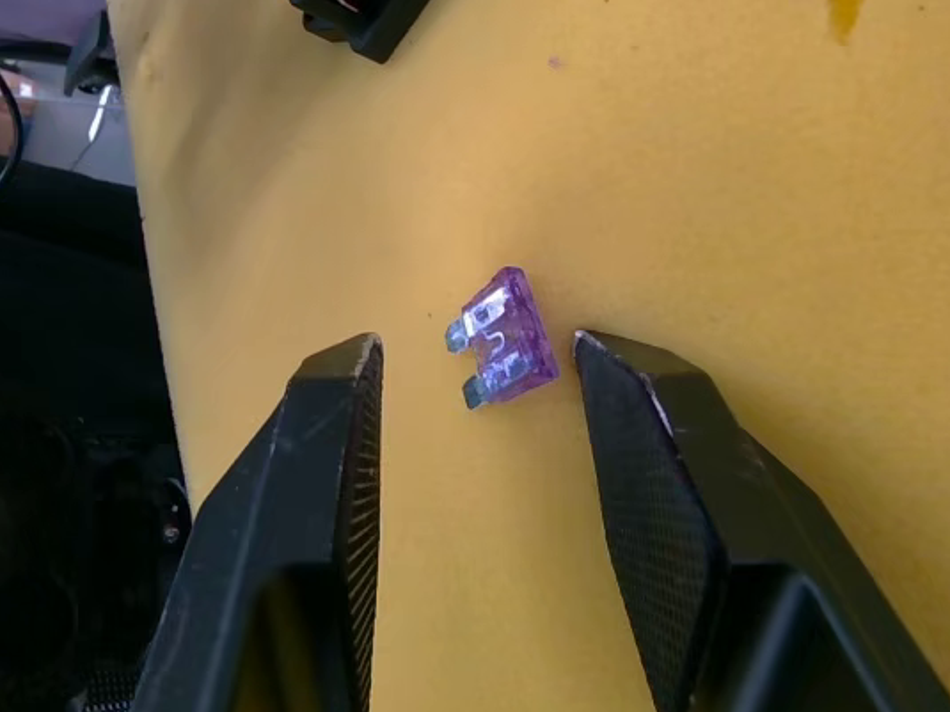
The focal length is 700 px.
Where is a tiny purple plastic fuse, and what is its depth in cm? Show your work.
Position in the image: (503, 361)
Edge pixels: (481, 292), (516, 397)
Span in the image = sqrt((516 - 481)^2 + (397 - 292)^2) = 111 px
Physical span ≈ 1.7 cm
Distance = focal length * physical span / span in the image = 700 * 1.7 / 111 = 10.7 cm
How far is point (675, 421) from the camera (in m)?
0.071
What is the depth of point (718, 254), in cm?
8.6
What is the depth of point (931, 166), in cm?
7.0
